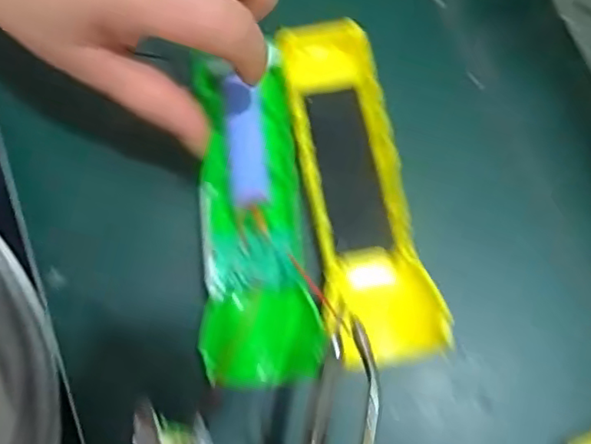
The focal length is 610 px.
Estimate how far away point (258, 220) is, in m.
0.27
